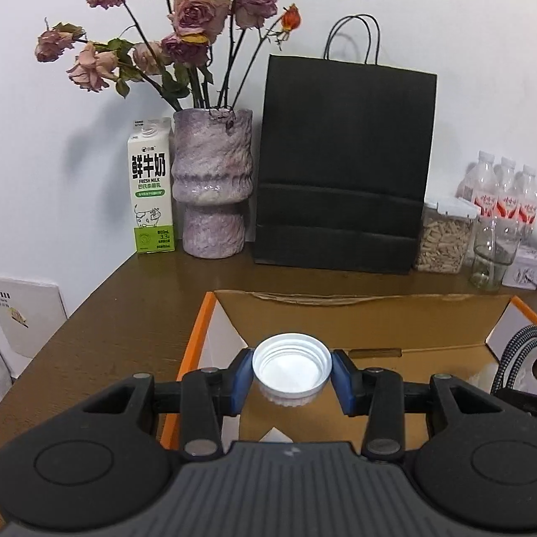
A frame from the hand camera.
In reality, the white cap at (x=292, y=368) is 3.4 cm wide.
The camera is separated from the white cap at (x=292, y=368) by 13.5 cm.
